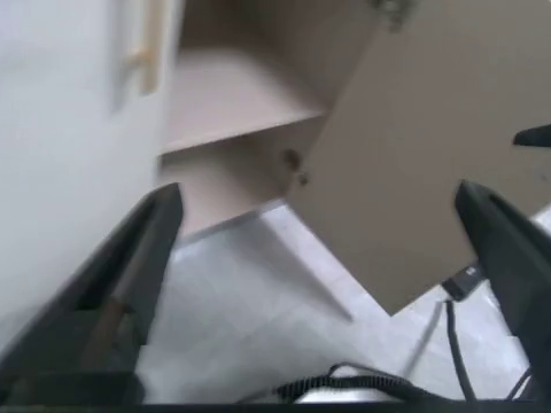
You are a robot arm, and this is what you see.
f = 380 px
So how far away from us is the surface at x=486, y=127 in this picture?
Approx. 547 millimetres
How far away does the surface at x=165, y=311 sit from the point where this was shot?
Approx. 778 millimetres
At what distance from the camera does the surface at x=198, y=267 appear?
Approx. 842 millimetres
Depth to the surface at x=74, y=358, please.
Approx. 69 millimetres
From where the camera stands, is the surface at x=479, y=92 or the surface at x=369, y=152 closer?
The surface at x=479, y=92
Estimate the camera's range to the surface at x=276, y=220.
Approx. 978 millimetres
I need the actual distance from the surface at x=276, y=220 to the surface at x=198, y=267, not the on-screen one.
Approx. 242 millimetres
